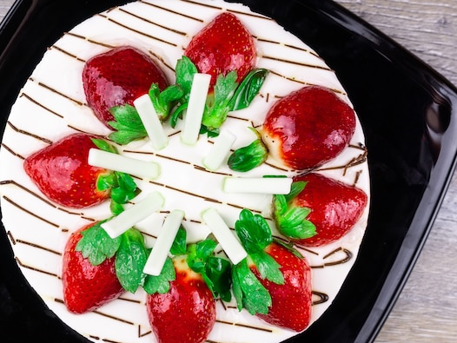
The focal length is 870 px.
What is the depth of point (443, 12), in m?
0.43
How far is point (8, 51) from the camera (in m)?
0.42
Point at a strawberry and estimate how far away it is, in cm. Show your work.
Pixel: (271, 276)
Edges: (241, 212), (298, 331)
Span in the image = sqrt((298 - 241)^2 + (331 - 212)^2) = 132 px
Actual span ≈ 5.7 cm
Depth = focal length * actual span / span in the image = 870 * 5.7 / 132 = 37.6 cm
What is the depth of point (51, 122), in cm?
38.7
